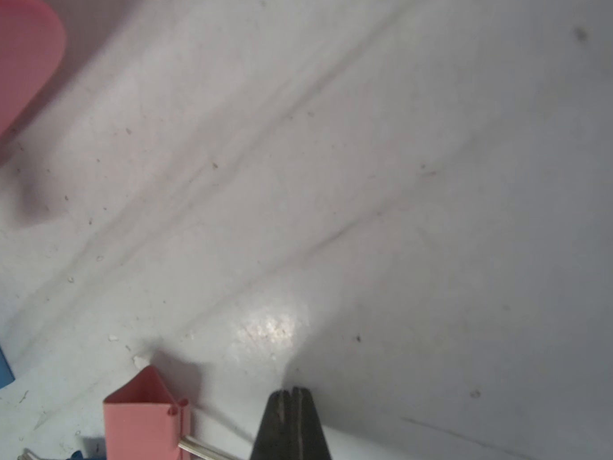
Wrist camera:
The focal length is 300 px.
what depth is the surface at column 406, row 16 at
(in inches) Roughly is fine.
3

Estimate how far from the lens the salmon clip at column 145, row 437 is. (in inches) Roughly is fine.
4

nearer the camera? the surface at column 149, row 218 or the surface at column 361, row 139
surface at column 361, row 139

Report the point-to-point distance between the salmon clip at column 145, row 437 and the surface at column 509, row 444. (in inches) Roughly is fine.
4

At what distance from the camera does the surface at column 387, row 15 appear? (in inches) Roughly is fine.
3

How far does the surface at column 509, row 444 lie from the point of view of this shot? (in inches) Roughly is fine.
3

